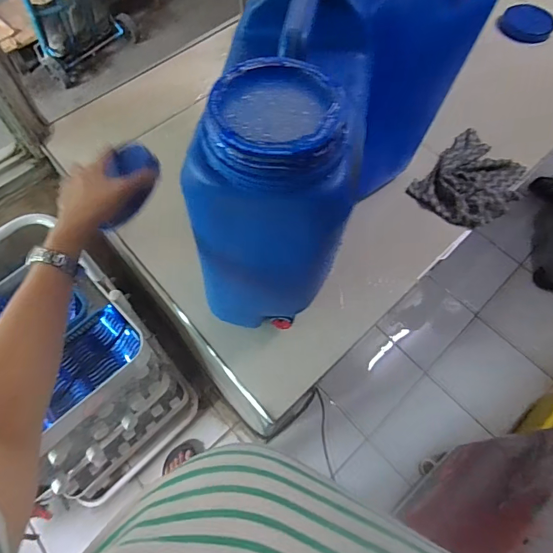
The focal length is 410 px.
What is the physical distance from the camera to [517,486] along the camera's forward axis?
88.3cm

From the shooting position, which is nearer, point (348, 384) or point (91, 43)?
point (348, 384)

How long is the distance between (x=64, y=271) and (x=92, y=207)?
0.264 feet

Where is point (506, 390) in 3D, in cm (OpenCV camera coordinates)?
(84.0, 41.1, 164.5)

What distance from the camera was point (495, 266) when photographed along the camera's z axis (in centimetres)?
201.1

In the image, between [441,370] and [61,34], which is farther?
[61,34]

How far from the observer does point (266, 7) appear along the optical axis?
42.6 centimetres

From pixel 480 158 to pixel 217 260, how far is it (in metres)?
0.658

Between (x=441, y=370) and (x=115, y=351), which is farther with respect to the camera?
(x=441, y=370)

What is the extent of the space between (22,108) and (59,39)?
1875 mm

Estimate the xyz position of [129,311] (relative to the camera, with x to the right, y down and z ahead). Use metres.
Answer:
(-0.291, 0.066, 0.784)

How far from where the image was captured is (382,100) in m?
0.609

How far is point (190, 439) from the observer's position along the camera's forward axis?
1.391 m

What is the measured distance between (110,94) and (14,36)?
6.478ft

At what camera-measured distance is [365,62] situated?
46.8 cm

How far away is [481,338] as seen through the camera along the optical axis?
169.5 centimetres

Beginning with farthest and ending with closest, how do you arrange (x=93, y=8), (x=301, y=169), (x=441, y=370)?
(x=93, y=8)
(x=441, y=370)
(x=301, y=169)

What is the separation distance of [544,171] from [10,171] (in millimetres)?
2147

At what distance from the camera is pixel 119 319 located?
75.8cm

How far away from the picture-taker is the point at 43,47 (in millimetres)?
2097

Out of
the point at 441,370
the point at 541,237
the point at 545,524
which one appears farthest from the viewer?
the point at 541,237

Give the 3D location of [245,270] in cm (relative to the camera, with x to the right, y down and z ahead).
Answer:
(-4.0, -0.9, 50.7)

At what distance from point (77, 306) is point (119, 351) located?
12.9 centimetres
